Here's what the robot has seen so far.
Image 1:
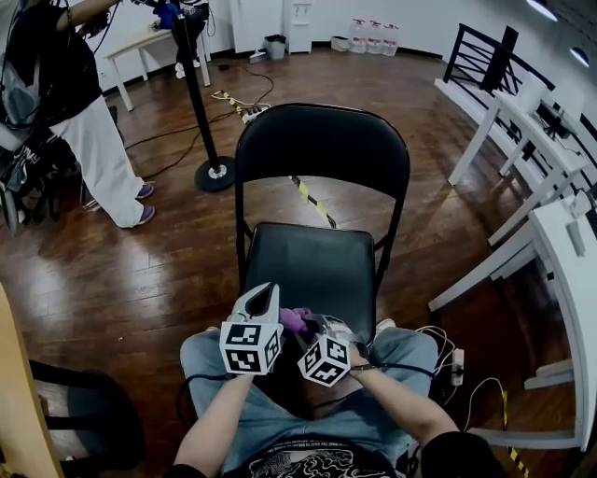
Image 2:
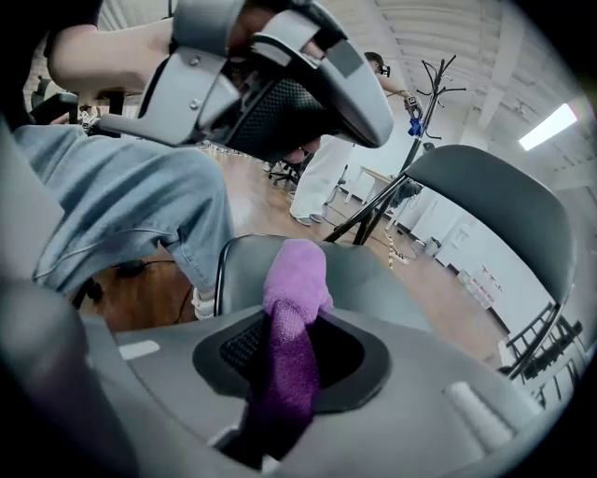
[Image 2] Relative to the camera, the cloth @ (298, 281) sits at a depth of 96 millimeters.
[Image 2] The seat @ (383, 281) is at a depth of 259 millimeters.
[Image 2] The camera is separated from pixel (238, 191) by 1452 millimeters.
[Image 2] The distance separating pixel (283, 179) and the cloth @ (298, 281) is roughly 2242 millimeters.
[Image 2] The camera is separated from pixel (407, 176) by 280 millimeters.
